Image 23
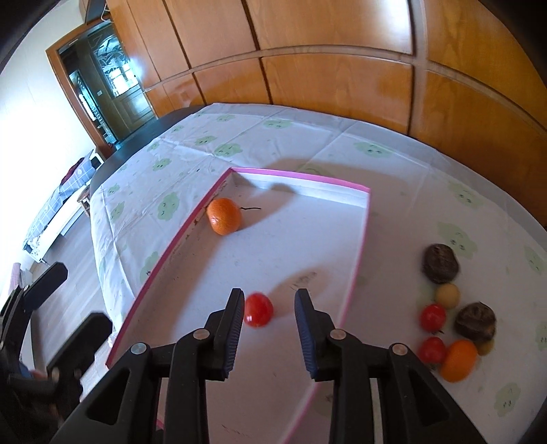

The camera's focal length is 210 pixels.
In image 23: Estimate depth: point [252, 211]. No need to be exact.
Approximately 26 cm.
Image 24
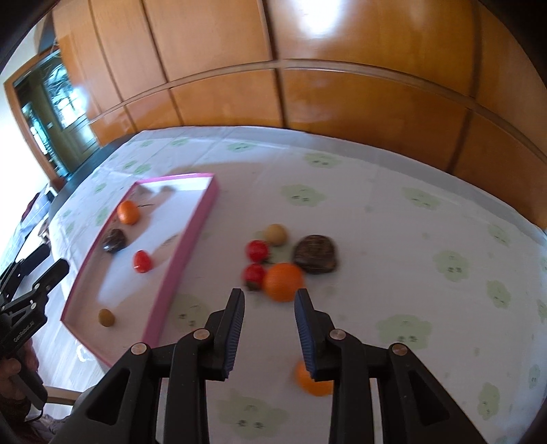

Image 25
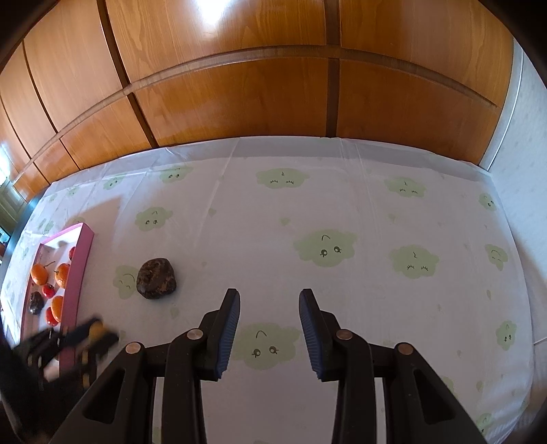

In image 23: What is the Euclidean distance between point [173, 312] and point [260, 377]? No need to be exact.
Approximately 11 cm.
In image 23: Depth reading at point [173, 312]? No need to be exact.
Approximately 20 cm.
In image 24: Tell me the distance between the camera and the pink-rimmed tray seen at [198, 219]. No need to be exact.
Approximately 27 cm.
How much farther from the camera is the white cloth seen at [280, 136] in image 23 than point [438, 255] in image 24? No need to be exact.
15 cm.
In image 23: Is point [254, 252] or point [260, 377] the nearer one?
Point [260, 377].
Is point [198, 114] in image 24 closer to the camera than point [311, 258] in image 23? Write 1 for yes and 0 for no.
0
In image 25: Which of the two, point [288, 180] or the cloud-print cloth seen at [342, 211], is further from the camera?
Point [288, 180].
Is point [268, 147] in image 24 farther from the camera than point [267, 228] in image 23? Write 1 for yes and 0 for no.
1
